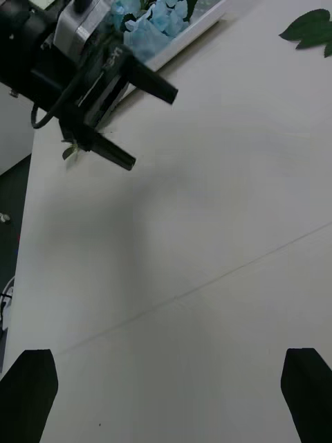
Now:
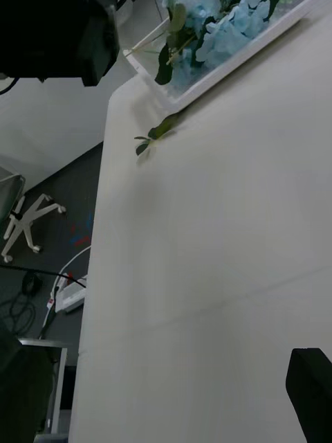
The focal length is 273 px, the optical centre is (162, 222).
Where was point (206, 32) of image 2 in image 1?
[125, 30]
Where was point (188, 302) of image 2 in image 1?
[112, 317]
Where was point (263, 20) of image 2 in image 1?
[182, 19]
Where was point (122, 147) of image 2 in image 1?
[50, 152]
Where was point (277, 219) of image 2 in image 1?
[197, 223]
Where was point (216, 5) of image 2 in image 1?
[135, 3]
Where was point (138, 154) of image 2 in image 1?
[65, 158]
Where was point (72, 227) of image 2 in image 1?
[18, 236]
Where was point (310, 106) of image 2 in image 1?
[228, 106]
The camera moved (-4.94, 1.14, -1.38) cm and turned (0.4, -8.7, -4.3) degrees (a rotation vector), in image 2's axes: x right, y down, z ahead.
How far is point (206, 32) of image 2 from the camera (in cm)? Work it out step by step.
Match in image 1: (125, 30)
Lens distortion: small
Without the rotation = (125, 30) rotated by (-0.4, 8.7, 4.3) degrees = (181, 33)
Shift in x = 181 - 206 = -25 px
Pixels from centre = 181 - 162 = 19 px
Depth = (focal length · move right - pixels from centre · move ahead) / shift = (273 · (-4.94) - 19 · (-1.38)) / (-25) = (-1348.62 - (-26.22)) / (-25) = -1322.4 / (-25) = 52.9 cm
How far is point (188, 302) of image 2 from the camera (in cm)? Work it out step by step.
Match in image 1: (112, 317)
Lens distortion: small
Without the rotation = (112, 317) rotated by (-0.4, 8.7, 4.3) degrees = (147, 315)
Shift in x = 147 - 188 = -41 px
Pixels from centre = 147 - 162 = -15 px
Depth = (focal length · move right - pixels from centre · move ahead) / shift = (273 · (-4.94) - (-15) · (-1.38)) / (-41) = (-1348.62 - 20.7) / (-41) = -1369.32 / (-41) = 33.4 cm
